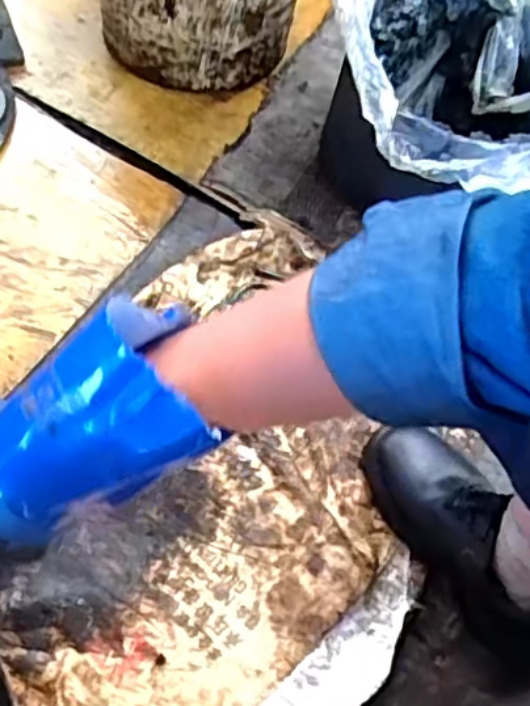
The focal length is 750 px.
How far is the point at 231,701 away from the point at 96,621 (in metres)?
0.137

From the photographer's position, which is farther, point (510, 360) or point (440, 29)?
point (440, 29)

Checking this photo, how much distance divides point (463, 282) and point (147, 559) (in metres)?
0.492

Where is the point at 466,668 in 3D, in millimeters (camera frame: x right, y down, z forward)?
(190, 300, 725)

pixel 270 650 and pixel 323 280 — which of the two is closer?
pixel 323 280

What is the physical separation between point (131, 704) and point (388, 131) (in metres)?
0.610

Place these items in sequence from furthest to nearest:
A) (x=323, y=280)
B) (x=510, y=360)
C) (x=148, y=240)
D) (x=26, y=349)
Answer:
(x=148, y=240) > (x=26, y=349) > (x=323, y=280) > (x=510, y=360)

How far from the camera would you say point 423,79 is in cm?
98.8

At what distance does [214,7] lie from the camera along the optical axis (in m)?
0.907

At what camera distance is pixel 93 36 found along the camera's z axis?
1049 millimetres

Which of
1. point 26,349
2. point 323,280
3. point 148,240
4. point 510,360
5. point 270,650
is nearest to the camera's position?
point 510,360

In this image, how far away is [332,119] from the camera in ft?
2.928

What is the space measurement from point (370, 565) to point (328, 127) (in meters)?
0.511

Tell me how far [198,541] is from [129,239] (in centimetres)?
38.1

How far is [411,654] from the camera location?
2.355 feet

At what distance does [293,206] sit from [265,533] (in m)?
0.417

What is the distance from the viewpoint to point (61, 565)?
68.3 cm

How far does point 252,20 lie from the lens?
939 millimetres

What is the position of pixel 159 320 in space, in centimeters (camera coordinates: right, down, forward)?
(-5.4, -1.7, 37.3)

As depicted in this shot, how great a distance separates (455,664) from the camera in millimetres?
725

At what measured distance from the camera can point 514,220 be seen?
0.315 metres

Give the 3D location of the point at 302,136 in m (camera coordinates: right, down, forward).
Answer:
(0.048, -0.288, 0.999)

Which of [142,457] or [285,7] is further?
[285,7]
